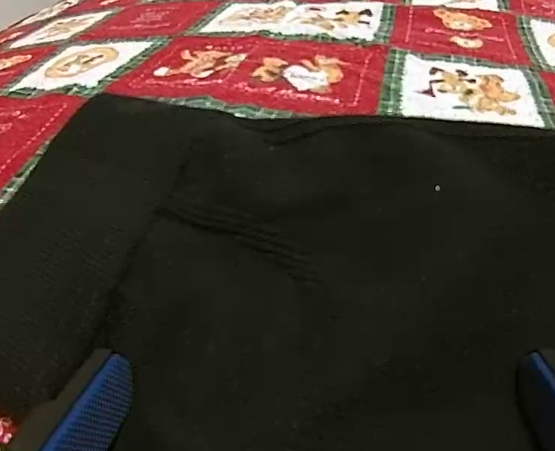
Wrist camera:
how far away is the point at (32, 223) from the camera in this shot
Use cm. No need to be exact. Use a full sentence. Seen from the camera, the point at (32, 223) lies at a depth of 14cm.
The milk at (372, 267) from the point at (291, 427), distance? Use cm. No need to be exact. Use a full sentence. I can't tell, because I don't see any milk.
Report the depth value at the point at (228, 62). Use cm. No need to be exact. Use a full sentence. The distance from the camera to the point at (228, 62) is 28cm.
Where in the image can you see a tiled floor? I don't see any tiled floor in this image.
